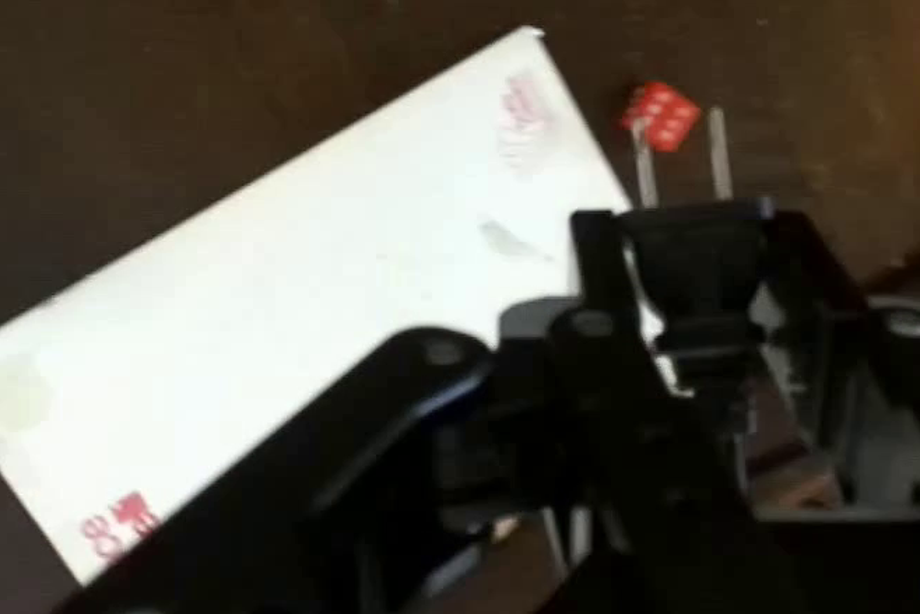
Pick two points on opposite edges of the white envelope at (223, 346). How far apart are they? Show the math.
True size ≈ 18.9 cm
Edges: (4, 477), (588, 130)
Apparent size = √((588 - 4)² + (477 - 130)²) = 679 px
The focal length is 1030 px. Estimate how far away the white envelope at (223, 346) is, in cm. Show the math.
Distance from the camera = focal length × true size / apparent size = 1030 × 18.9 / 679 = 28.7 cm
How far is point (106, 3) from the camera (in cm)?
28.0
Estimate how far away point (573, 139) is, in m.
0.295
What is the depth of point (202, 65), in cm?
28.4
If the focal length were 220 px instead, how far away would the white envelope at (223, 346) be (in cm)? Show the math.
Distance from the camera = focal length × true size / apparent size = 220 × 18.9 / 679 = 6.1 cm
